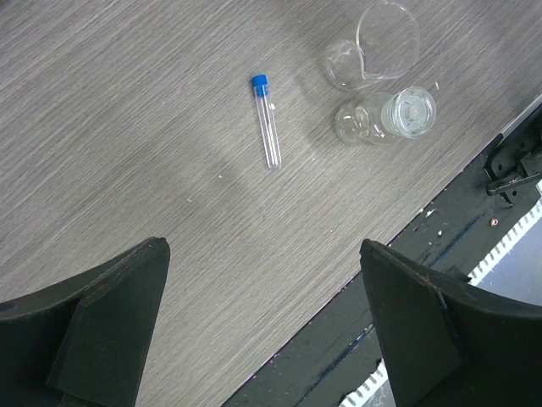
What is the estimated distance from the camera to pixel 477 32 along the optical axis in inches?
14.16

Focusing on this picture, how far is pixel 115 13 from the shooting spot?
0.261m

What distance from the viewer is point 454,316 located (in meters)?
0.077

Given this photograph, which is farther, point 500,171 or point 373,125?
point 500,171

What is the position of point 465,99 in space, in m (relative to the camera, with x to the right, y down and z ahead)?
(0.215, -0.118, 0.367)

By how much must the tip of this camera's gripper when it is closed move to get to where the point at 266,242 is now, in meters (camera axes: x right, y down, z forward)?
(-0.002, 0.017, 0.172)

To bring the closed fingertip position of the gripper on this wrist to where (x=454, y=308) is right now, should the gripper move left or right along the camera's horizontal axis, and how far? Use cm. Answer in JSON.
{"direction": "right", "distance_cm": 4.6}

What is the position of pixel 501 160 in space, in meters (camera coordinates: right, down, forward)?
(0.265, -0.051, 0.379)

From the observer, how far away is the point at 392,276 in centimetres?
11.3

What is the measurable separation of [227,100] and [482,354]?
0.890ft

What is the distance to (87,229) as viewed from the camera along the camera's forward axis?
275 millimetres

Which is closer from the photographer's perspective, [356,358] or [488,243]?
[356,358]

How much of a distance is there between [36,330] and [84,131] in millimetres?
242

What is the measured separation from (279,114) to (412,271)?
23.5 centimetres

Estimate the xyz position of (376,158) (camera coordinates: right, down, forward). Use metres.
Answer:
(0.108, -0.048, 0.344)

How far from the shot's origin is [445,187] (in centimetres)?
37.4

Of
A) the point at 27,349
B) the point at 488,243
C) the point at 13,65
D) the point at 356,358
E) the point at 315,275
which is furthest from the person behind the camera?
the point at 488,243

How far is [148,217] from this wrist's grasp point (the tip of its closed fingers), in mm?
173

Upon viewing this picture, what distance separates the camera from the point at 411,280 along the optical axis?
0.099 m

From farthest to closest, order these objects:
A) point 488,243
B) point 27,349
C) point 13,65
point 488,243
point 13,65
point 27,349

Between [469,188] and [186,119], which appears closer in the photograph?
[186,119]

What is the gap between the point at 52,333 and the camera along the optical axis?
2.70 inches

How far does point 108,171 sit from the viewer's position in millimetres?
274

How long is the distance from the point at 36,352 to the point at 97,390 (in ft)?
0.102

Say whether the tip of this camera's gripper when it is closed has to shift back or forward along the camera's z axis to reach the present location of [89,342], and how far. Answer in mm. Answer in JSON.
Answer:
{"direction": "back", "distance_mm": 67}

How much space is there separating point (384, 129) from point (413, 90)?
0.113 ft

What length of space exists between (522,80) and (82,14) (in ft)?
1.507
